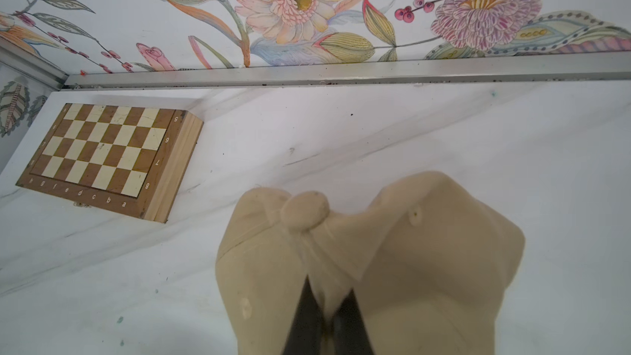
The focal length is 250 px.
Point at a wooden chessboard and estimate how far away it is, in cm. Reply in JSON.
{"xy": [111, 157], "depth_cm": 29.6}
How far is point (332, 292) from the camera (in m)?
0.079
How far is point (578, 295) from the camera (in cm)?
16.8
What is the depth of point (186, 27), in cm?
31.8
